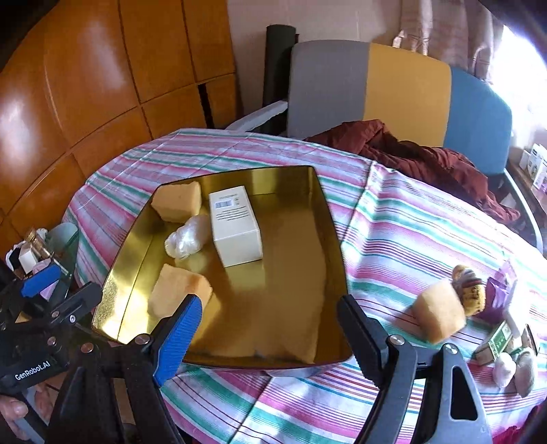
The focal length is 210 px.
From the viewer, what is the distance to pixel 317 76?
0.73 m

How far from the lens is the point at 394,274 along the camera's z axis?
0.759 ft

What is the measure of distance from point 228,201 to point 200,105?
1.07 m

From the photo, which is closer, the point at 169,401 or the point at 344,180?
the point at 169,401

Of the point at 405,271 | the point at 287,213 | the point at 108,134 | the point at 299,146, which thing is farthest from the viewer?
the point at 108,134

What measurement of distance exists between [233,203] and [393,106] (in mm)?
844

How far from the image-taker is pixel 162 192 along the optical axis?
0.32 m

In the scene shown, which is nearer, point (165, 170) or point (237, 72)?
point (165, 170)

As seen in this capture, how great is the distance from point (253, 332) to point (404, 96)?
0.97 metres

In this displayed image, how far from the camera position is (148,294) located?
0.813 feet

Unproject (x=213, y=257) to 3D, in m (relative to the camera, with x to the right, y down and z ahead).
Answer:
(-0.076, 0.026, 0.279)

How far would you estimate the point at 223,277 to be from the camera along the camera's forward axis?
0.844 feet

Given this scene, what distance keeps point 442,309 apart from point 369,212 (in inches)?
7.85

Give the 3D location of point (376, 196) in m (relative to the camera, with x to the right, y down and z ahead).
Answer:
(0.198, -0.078, 0.345)

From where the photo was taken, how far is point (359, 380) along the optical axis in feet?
0.52

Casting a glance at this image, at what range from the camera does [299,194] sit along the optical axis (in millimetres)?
344

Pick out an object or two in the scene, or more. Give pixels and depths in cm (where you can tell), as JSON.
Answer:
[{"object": "loose sponge", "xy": [441, 313], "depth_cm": 15.5}, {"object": "green-printed packet", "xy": [497, 340]}]

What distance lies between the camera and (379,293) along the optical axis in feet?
0.71
